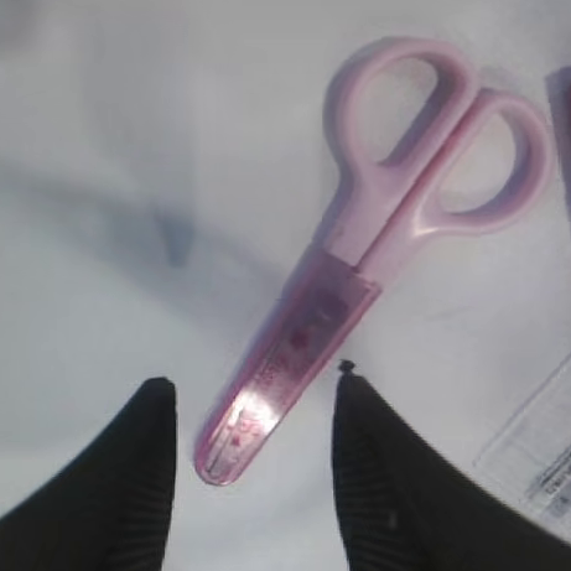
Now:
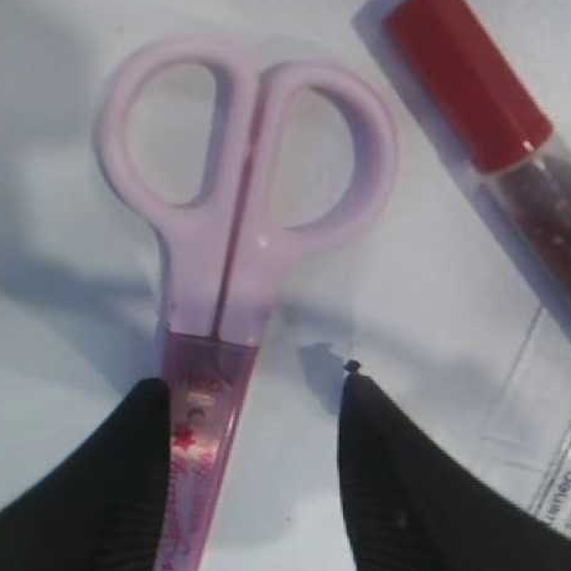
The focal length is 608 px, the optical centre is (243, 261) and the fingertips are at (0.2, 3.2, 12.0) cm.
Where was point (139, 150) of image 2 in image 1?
[364, 111]
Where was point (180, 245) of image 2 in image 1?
[362, 191]
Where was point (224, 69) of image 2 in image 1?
[455, 77]
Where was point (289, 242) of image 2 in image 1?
[441, 220]
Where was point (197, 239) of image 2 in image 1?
[378, 192]
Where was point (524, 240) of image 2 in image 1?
out of view
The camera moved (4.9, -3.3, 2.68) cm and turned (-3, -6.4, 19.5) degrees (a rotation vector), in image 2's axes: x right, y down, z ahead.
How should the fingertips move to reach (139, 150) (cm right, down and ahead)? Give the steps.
Match in image 1: (364, 111)
Lens distortion: small
Corrected for the turn = (364, 111) rotated by (3, 6.4, -19.5) degrees = (372, 28)
Parallax in x = 372 - 139 = 233 px
Pixels from centre = 372 - 243 = 129 px
Depth = (focal length * move right - pixels from centre * move ahead) / parallax = (608 * 4.9 - 129 * 2.68) / 233 = (2979.2 - 345.72) / 233 = 2633.48 / 233 = 11.3 cm
Right of the camera = (x - centre x) * depth / focal length = (139 - 243) * 11.3 / 608 = -1.9 cm
Down from the camera = (y - centre y) * depth / focal length = (150 - 261) * 11.3 / 608 = -2.1 cm
Offset = (right, down, depth) - fingertips = (-1.9, -2.1, 11.3) - (0.2, 3.2, 12.0) = (-2.1, -5.3, -0.7) cm
If I closed now, would that point be between the fingertips? no
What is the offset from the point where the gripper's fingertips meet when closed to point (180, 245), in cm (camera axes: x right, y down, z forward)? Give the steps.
Match in image 1: (362, 191)
Lens distortion: small
Corrected for the turn = (362, 191) rotated by (3, 6.4, -19.5) degrees = (397, 108)
Parallax in x = 397 - 180 = 217 px
Pixels from centre = 397 - 243 = 154 px
Depth = (focal length * move right - pixels from centre * move ahead) / parallax = (608 * 4.9 - 154 * 2.68) / 217 = (2979.2 - 412.72) / 217 = 2566.48 / 217 = 11.8 cm
Right of the camera = (x - centre x) * depth / focal length = (180 - 243) * 11.8 / 608 = -1.2 cm
Down from the camera = (y - centre y) * depth / focal length = (245 - 261) * 11.8 / 608 = -0.3 cm
Offset = (right, down, depth) - fingertips = (-1.2, -0.3, 11.8) - (0.2, 3.2, 12.0) = (-1.4, -3.5, -0.2) cm
If I closed now, would that point be between the fingertips? no
